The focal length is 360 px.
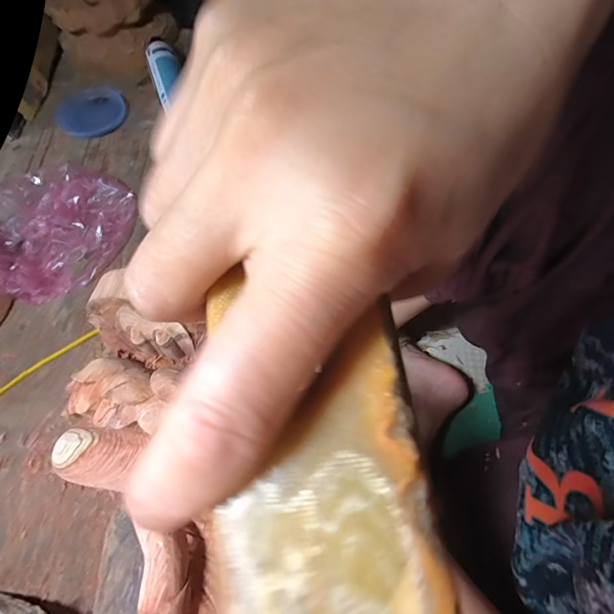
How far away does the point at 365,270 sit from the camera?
0.218 ft

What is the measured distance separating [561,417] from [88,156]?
2.778 ft

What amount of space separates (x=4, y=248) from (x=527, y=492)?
0.736 metres

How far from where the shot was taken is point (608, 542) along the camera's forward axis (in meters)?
0.192

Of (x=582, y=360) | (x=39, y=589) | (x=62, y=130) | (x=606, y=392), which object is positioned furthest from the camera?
(x=62, y=130)

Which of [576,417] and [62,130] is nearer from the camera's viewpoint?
[576,417]

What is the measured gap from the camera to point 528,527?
0.277 m

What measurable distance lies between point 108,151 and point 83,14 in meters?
0.301

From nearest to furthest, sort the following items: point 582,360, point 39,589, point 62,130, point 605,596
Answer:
point 605,596
point 582,360
point 39,589
point 62,130

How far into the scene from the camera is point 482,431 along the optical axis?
1.488 feet

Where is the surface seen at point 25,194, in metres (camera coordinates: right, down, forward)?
(-0.465, -0.185, 0.599)

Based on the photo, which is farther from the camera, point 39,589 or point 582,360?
point 39,589

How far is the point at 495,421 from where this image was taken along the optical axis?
1.475 ft

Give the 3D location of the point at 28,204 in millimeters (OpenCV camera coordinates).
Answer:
(-457, -168, 597)

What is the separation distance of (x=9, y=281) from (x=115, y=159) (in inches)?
12.02

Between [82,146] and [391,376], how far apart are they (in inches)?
34.41

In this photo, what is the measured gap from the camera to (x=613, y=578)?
18.6cm

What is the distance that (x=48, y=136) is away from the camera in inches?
29.32

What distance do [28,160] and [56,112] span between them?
0.121m

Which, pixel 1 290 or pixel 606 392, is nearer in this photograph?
pixel 606 392

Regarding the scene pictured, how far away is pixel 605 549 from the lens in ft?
0.631

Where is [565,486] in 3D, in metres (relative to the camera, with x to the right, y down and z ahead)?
(0.179, 0.125, 0.252)

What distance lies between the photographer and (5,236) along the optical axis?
575 millimetres
